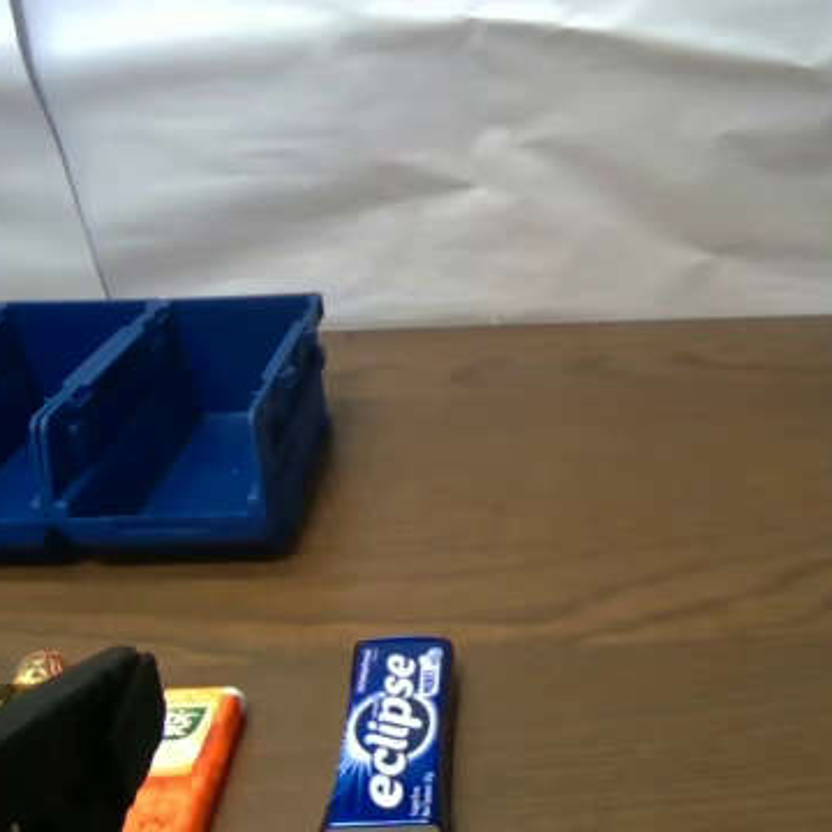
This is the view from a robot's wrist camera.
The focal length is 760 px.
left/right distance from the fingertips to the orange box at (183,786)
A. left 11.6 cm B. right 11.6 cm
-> A.
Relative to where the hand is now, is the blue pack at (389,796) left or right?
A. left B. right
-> A.
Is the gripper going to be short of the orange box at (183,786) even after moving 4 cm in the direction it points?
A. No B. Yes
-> B.
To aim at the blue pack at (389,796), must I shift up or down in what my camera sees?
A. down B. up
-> A.
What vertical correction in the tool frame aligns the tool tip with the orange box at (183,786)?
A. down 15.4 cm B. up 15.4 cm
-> A.
